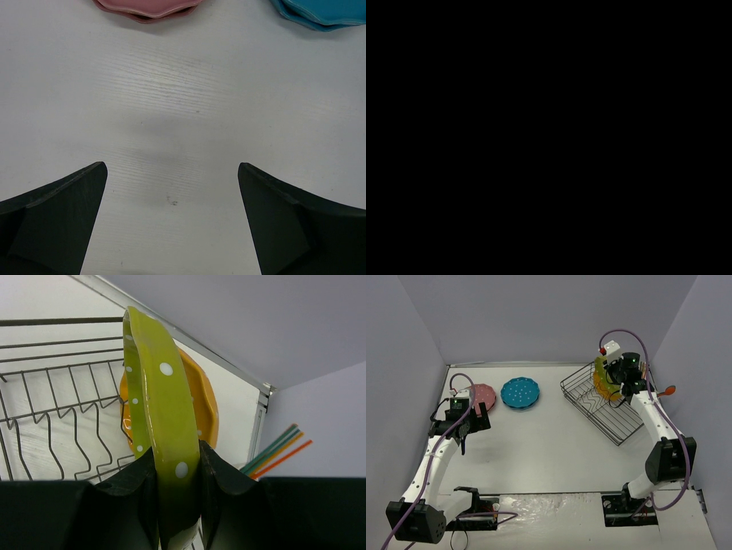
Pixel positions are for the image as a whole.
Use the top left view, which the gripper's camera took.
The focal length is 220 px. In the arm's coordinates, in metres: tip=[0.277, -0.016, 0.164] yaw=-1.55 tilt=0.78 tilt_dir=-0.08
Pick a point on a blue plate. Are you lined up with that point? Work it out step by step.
Blue plate: pixel (321, 12)
Spot straight below the gripper: (166, 142)
Error right in the picture ~ 0.179 m
Error up in the picture ~ 0.154 m
Picture right, in the arm's axes = (cos(yaw), sin(yaw)) = (cos(-1.55), sin(-1.55)) = (0.021, -1.000)
Picture up, in the arm's axes = (-sin(yaw), cos(yaw)) = (1.000, 0.021)
Move = error right * picture right + error up * picture up = 0.179 * (0.021, -1.000) + 0.154 * (1.000, 0.021) = (0.158, -0.176) m
New position = tip + move = (0.277, -0.016) + (0.158, -0.176) = (0.435, -0.192) m
Length of the move = sqrt(0.158**2 + (-0.176)**2) = 0.237 m
Lined up (within 0.02 m)? 0.237 >= 0.02, so no
